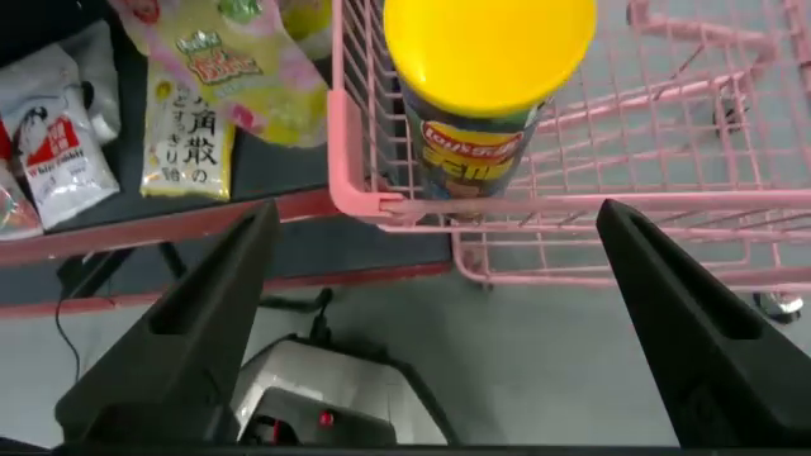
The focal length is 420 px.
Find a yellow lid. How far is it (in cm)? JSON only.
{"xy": [485, 52], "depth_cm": 12.9}
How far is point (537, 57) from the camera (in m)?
0.127
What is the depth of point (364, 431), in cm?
71.8
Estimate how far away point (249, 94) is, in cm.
41.3
